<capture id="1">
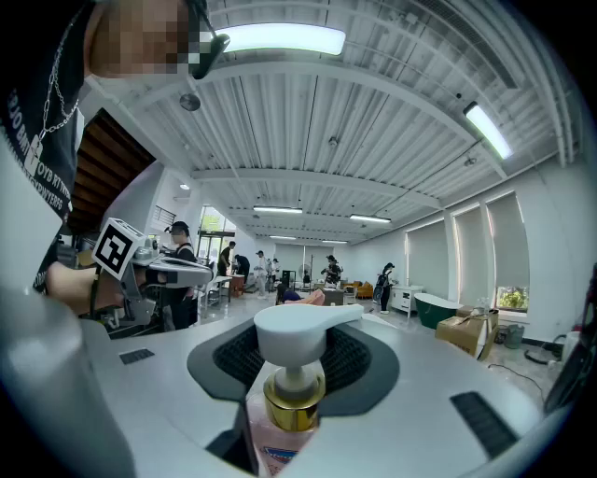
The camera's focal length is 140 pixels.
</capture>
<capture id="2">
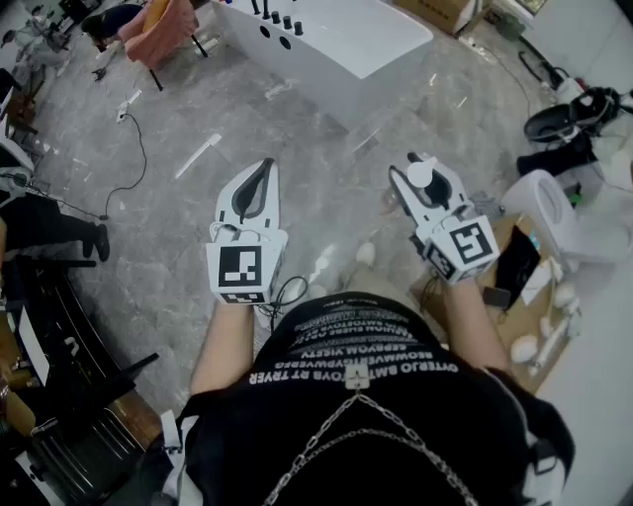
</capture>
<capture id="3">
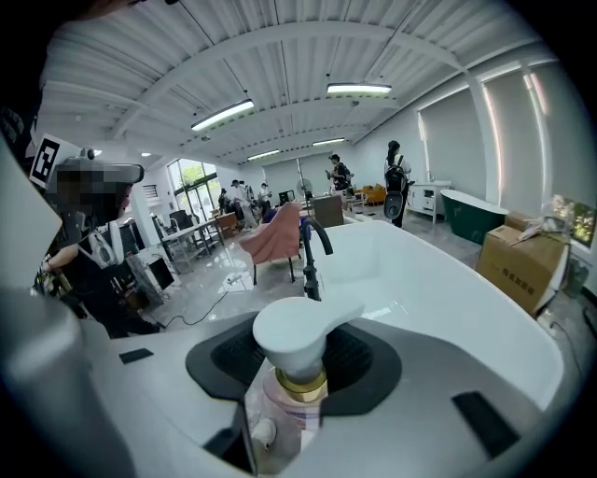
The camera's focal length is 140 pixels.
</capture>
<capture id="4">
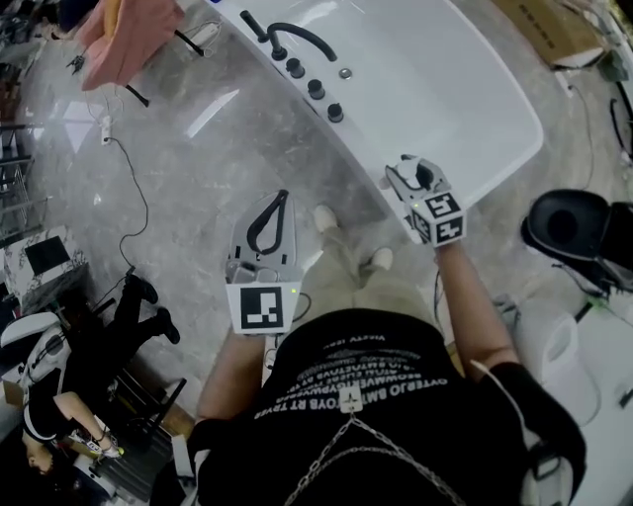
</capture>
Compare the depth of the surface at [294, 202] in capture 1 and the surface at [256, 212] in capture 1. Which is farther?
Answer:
The surface at [256, 212] in capture 1
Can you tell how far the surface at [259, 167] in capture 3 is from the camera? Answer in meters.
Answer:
Approximately 4.93 meters
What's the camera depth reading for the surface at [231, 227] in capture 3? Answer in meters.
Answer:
Approximately 4.53 meters
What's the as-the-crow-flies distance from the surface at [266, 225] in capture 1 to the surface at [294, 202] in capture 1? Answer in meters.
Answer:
Approximately 2.26 meters
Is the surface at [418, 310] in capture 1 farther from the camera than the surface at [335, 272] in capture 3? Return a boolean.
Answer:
True
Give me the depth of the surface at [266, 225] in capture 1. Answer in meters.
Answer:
Approximately 5.46 meters
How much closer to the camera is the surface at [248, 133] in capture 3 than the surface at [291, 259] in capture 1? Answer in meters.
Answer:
2.68 meters
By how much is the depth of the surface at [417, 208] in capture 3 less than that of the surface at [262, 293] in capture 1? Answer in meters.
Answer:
2.12 meters
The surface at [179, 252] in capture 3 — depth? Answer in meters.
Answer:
Approximately 2.70 meters
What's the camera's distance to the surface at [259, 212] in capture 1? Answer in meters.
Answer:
Approximately 4.12 meters
